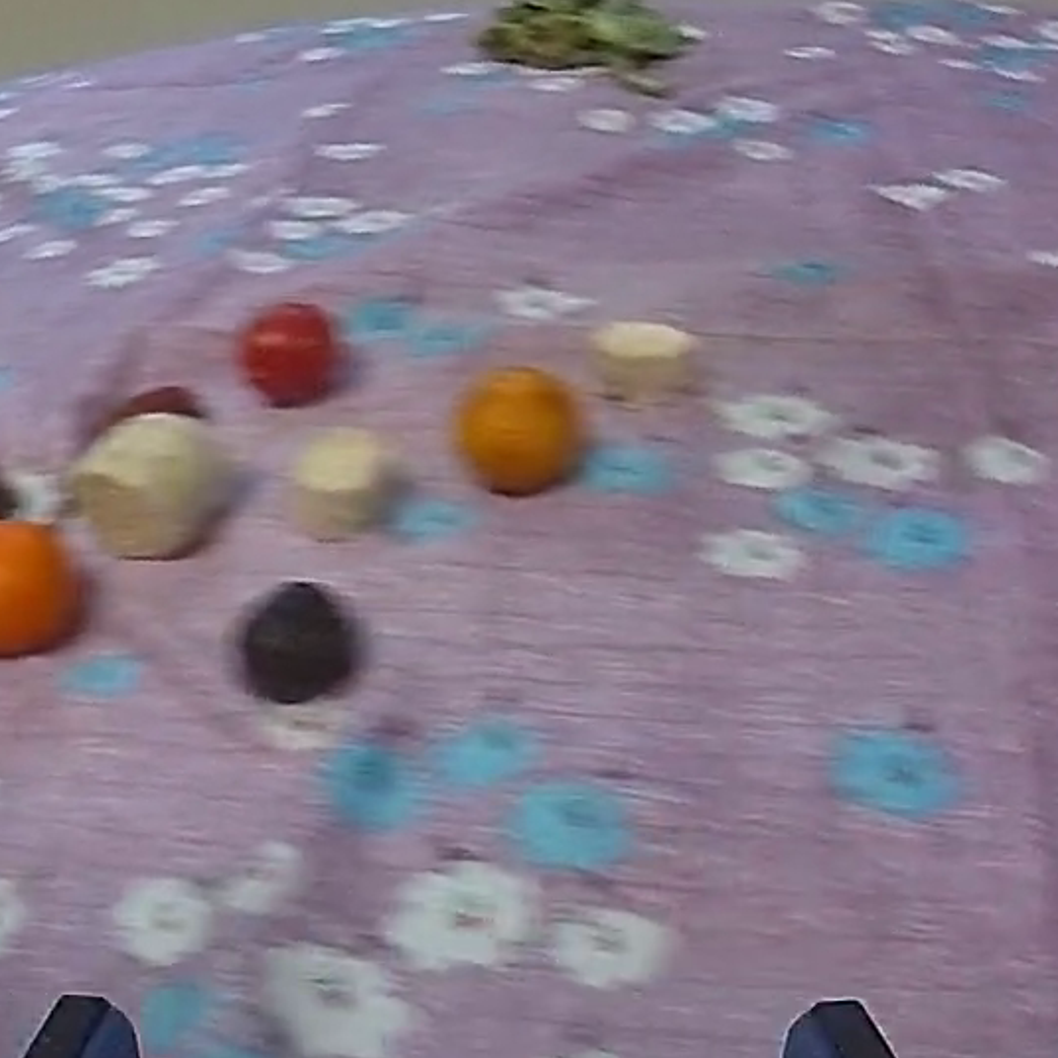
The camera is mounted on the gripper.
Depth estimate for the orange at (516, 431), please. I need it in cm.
28.7 centimeters
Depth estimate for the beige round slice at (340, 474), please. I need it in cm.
29.1 centimeters
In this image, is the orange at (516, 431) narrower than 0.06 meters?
yes
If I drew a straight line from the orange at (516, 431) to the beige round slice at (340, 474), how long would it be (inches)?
1.7 inches
